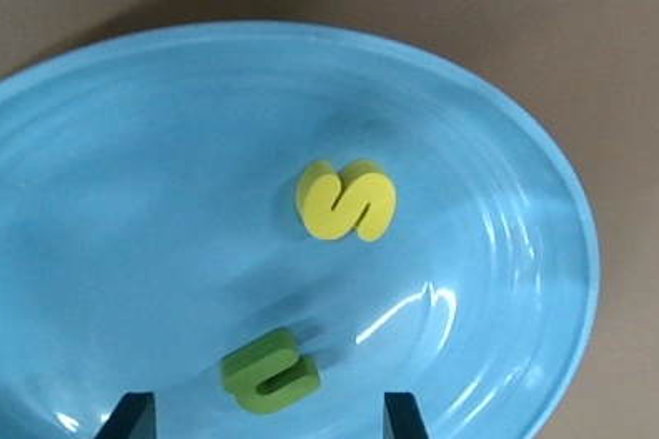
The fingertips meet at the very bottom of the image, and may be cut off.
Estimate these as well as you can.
Operator: How far across, left or right, is the blue plate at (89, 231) from the jaws?
[A] right by 4.3 centimetres
[B] left by 4.3 centimetres
Robot: [B] left by 4.3 centimetres
Operator: Do you know how far the fingertips are from the yellow arch letter?
[A] 11.9 centimetres
[B] 6.1 centimetres
Robot: [B] 6.1 centimetres
Operator: In the image, to point at the blue plate, up or down for the end effector?
[A] up
[B] down
Robot: [A] up
